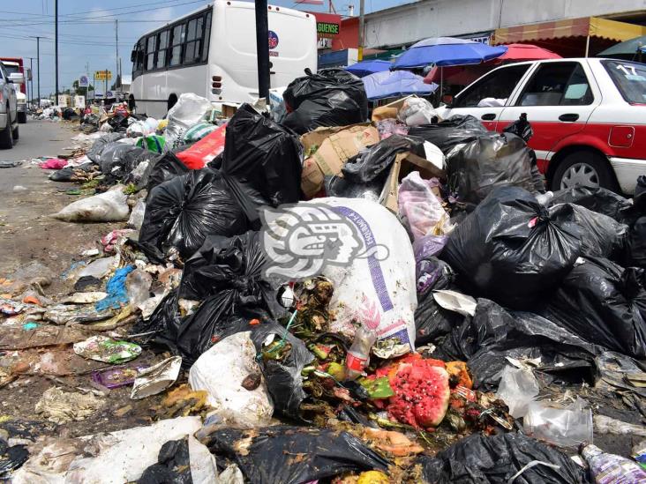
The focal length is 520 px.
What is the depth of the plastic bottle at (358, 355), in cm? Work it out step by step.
Opposite edges: (365, 328), (352, 378)
Real span ≈ 23.6 cm
Apparent span = √((365 - 352)² + (378 - 328)²) = 52 px
Depth = focal length × real span / apparent span = 520 × 23.6 / 52 = 236.0 cm
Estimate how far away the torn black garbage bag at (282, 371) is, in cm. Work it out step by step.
Opposite edges: (272, 322), (301, 419)
Real span ≈ 41.5 cm
Apparent span = √((301 - 272)² + (419 - 322)²) = 101 px
Depth = focal length × real span / apparent span = 520 × 41.5 / 101 = 213.7 cm
